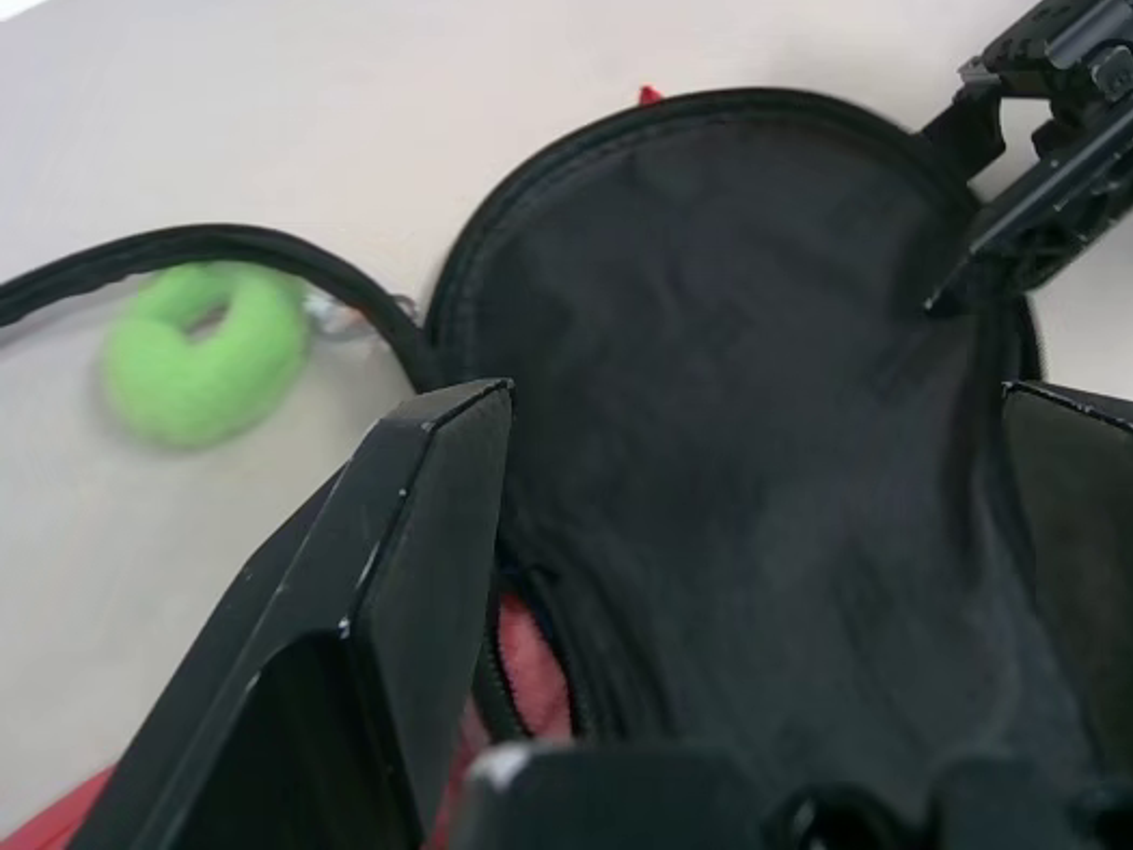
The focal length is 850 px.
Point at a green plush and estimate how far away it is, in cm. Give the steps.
Position in the image: (184, 387)
Edge pixels: (104, 354), (305, 354)
Size in pixels = 305 − 104 = 201 px
Physical size ≈ 5.9 cm
Distance = focal length × physical size / size in pixels = 850 × 5.9 / 201 = 25.0 cm
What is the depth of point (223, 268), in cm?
26.3
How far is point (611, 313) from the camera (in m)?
0.27
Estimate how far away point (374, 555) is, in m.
0.06
